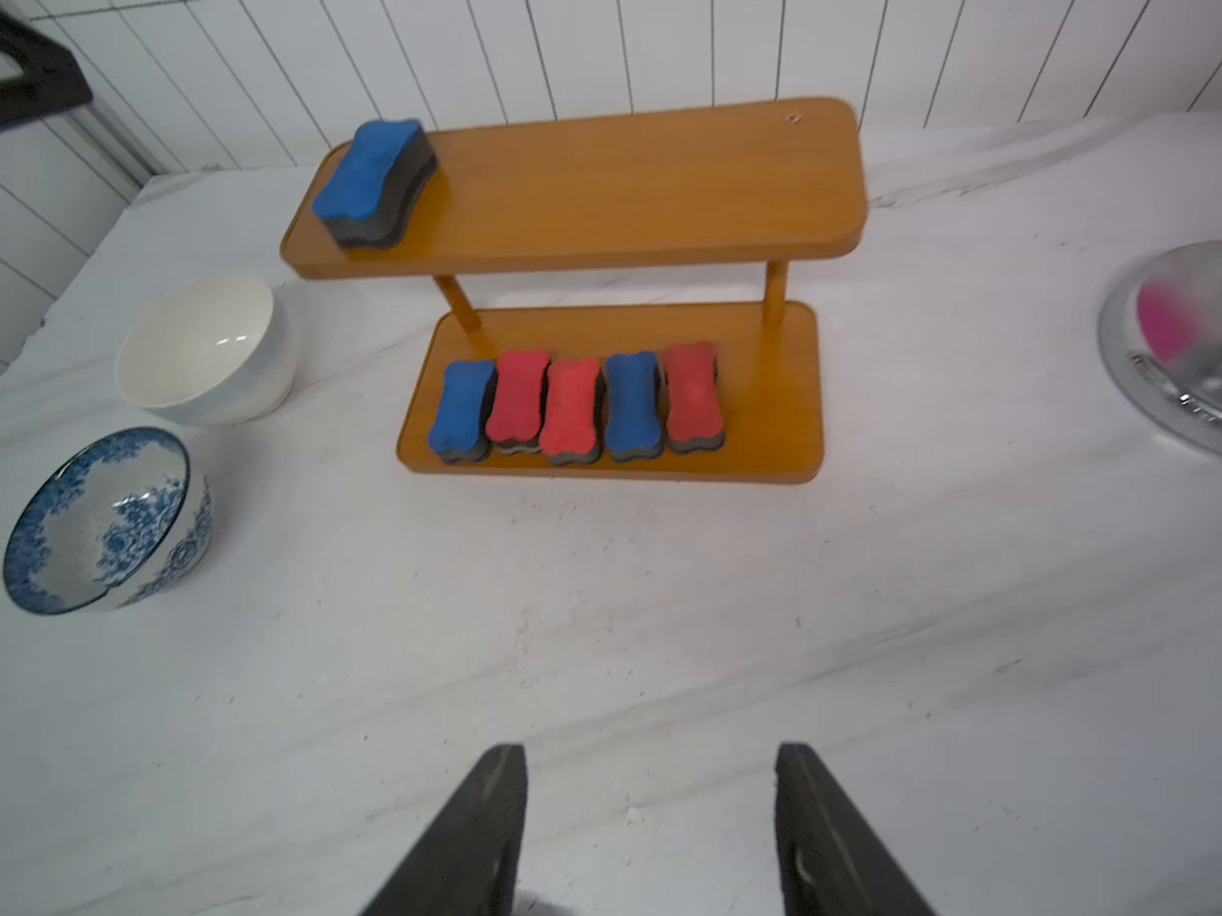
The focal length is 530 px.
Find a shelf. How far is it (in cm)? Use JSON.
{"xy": [647, 179], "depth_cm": 26.5}
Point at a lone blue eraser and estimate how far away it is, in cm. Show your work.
Pixel: (374, 179)
Opposite edges: (340, 247), (419, 122)
Size in pixels = sqrt((419 - 340)^2 + (247 - 122)^2) = 148 px
Actual size ≈ 7.6 cm
Distance from the camera = focal length * actual size / size in pixels = 530 * 7.6 / 148 = 27.2 cm
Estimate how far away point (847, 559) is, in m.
0.313
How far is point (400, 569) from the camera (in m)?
0.350
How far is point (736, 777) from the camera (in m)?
0.270
